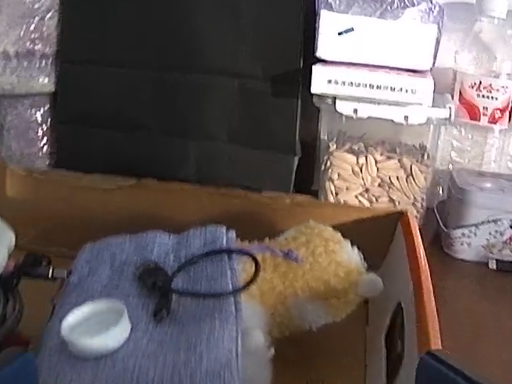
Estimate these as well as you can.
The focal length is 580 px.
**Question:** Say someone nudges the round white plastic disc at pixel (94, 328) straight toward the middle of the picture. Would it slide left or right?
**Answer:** right

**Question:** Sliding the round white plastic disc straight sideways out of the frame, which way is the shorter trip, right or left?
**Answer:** left

